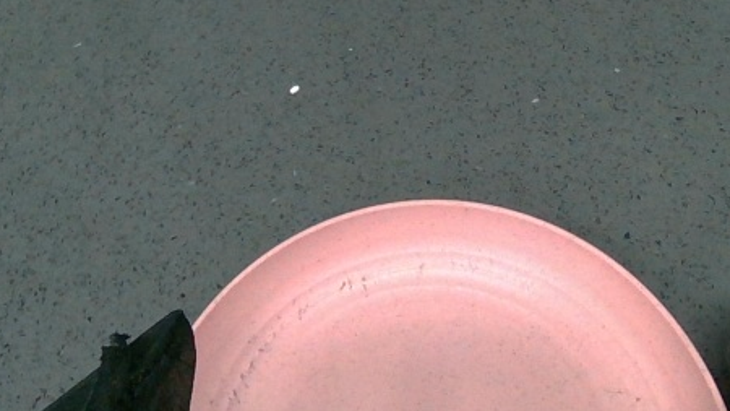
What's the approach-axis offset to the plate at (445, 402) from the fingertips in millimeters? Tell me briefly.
Approx. 116 mm.

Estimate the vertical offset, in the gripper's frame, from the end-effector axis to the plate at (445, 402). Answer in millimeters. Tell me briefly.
It's 135 mm down.

